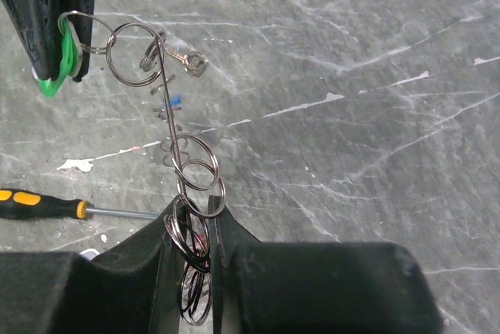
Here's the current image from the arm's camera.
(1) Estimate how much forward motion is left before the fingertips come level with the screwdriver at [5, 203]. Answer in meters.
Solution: around 0.073m
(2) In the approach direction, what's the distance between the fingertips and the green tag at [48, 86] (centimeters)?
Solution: around 2.1cm
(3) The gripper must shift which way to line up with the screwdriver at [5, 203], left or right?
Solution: left
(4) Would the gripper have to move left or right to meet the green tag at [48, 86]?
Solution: left
